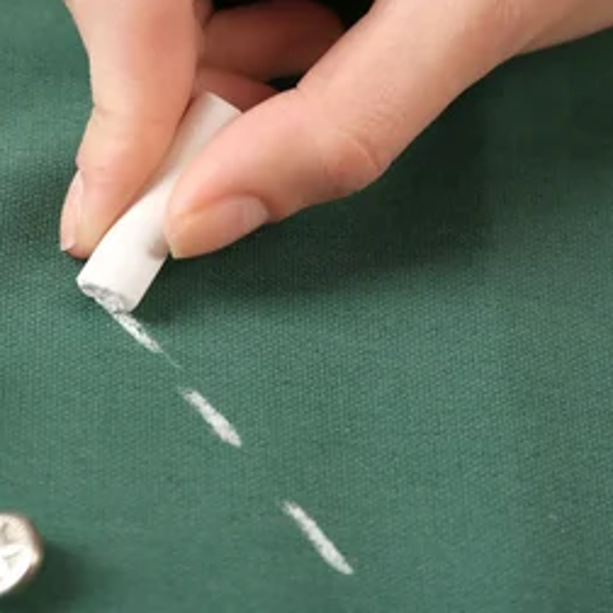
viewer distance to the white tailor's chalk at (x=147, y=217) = 27 centimetres
